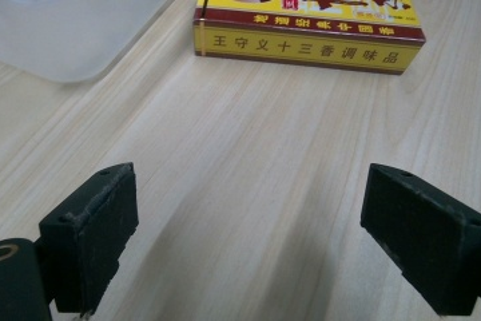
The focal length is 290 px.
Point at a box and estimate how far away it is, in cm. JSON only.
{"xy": [362, 35], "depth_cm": 14.7}
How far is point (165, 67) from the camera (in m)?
0.164
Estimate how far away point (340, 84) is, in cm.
16.1
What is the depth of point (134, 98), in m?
0.152
